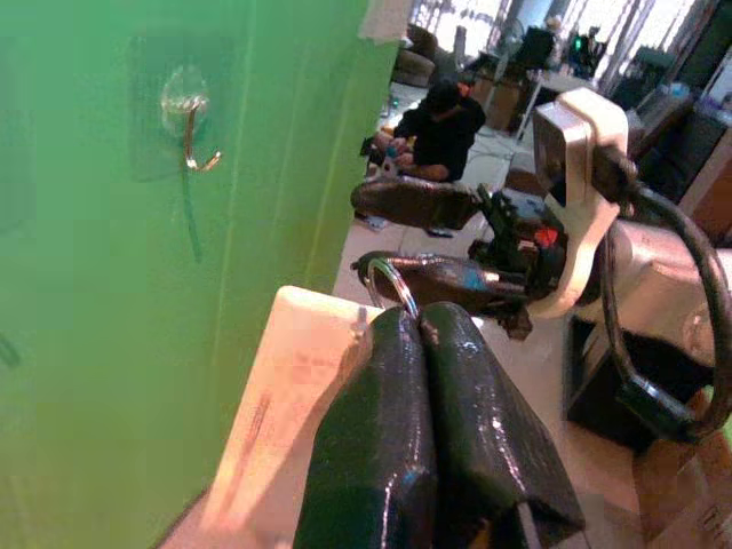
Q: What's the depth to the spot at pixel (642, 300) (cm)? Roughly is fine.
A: 23
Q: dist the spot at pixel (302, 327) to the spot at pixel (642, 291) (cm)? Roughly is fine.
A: 18
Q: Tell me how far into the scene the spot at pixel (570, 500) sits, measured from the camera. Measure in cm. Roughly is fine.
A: 6
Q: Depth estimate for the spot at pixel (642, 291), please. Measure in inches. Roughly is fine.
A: 9
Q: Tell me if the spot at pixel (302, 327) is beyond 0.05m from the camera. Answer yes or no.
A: yes
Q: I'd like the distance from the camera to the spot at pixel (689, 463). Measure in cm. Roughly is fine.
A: 85
